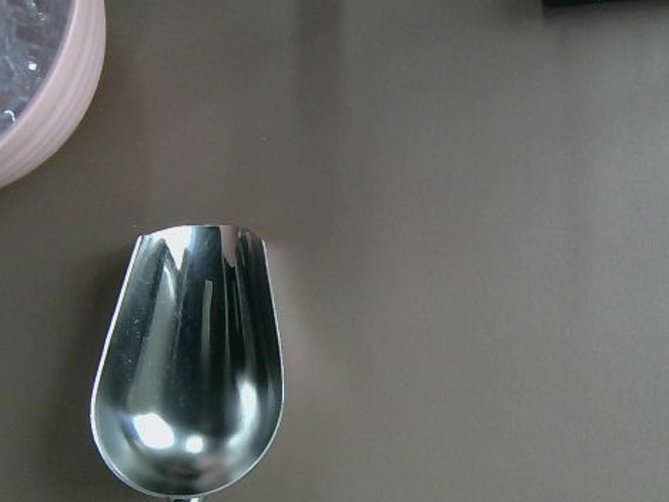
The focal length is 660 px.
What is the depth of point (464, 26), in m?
0.38
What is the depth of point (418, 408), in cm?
36.6
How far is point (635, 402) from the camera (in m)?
0.36
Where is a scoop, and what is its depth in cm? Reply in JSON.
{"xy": [189, 392], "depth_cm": 34.9}
